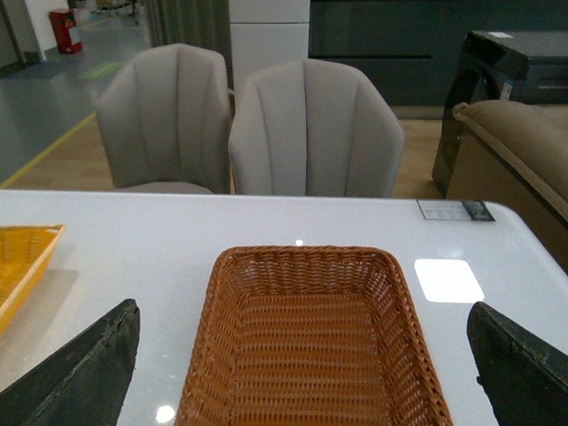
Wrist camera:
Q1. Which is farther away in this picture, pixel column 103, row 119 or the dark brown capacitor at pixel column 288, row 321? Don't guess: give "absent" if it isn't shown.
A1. absent

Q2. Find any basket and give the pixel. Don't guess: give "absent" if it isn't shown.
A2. column 205, row 359

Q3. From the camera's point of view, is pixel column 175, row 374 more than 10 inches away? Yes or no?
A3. Yes

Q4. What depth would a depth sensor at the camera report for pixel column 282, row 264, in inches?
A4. I'd estimate 22 inches.

